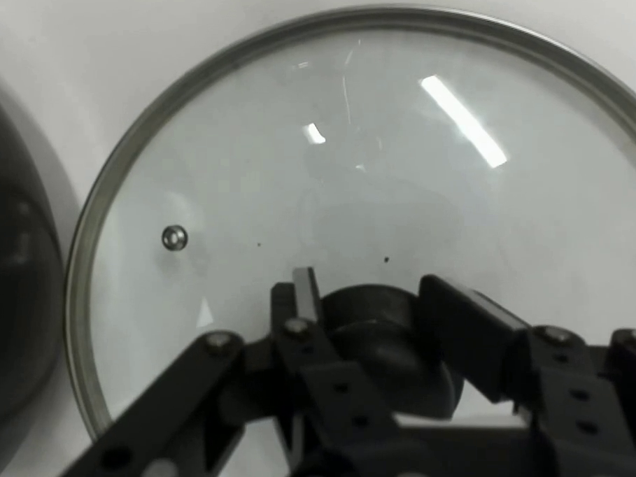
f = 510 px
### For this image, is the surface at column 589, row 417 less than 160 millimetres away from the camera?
yes

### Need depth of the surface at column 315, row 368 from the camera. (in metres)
About 0.104 metres from the camera.

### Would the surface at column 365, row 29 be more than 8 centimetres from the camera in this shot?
yes

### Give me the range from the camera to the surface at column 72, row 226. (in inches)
8.2 inches or so.

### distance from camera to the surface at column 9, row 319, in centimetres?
Approximately 14.4 centimetres.

